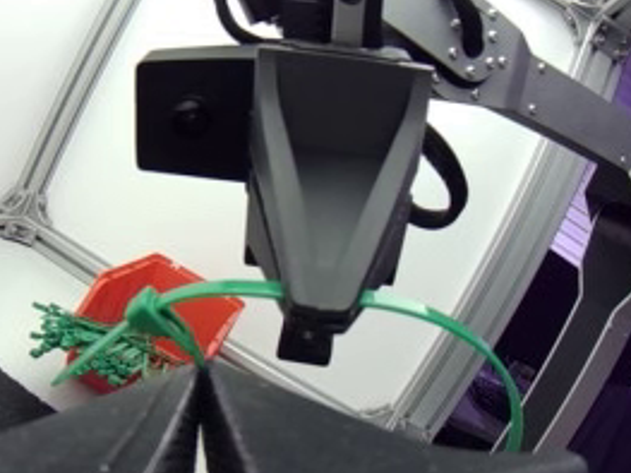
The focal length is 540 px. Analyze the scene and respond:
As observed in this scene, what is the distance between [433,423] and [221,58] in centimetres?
73.0

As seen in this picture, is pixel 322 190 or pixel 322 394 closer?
pixel 322 190

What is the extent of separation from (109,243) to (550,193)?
2.288 feet

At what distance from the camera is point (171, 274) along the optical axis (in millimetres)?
697

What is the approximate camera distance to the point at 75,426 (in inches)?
2.25

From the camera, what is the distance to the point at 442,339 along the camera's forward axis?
2.570 ft

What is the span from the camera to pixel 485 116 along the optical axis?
2.609 ft

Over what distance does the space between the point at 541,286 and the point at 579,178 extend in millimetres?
1079

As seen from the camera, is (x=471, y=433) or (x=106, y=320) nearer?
(x=106, y=320)

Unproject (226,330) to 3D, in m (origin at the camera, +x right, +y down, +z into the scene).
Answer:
(-0.099, 0.107, 0.608)

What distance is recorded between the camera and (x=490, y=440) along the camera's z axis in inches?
50.33

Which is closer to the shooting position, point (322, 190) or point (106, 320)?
point (322, 190)

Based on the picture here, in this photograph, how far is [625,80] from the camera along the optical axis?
7.661ft

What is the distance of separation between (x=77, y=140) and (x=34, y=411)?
541 millimetres

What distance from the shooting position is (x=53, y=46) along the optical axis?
726 mm

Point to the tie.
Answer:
(452,327)

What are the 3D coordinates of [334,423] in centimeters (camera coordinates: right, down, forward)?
(0.3, 2.3, 6.6)

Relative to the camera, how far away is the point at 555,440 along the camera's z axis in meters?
0.353
